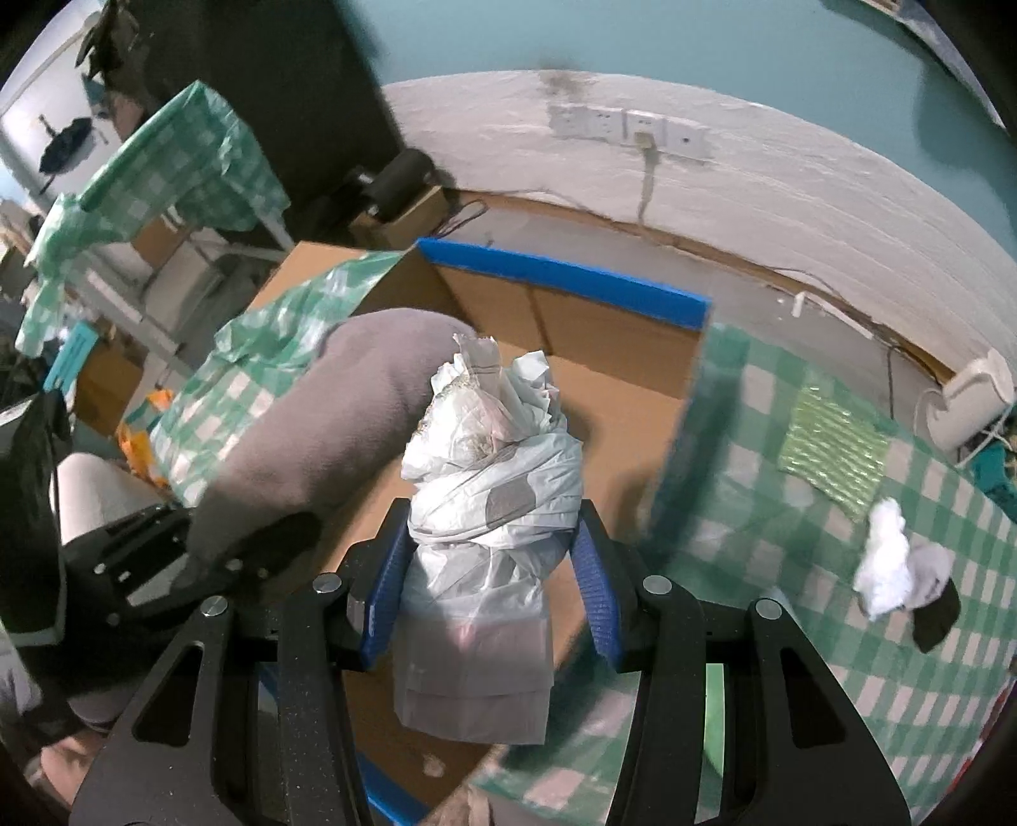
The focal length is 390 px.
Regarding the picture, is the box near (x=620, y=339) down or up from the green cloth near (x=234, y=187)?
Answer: Down
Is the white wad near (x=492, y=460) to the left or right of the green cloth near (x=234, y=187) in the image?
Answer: Right
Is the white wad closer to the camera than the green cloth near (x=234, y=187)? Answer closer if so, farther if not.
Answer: Closer
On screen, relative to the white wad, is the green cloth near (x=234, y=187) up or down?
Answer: Up
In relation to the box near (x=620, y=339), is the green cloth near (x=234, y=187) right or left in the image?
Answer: Left
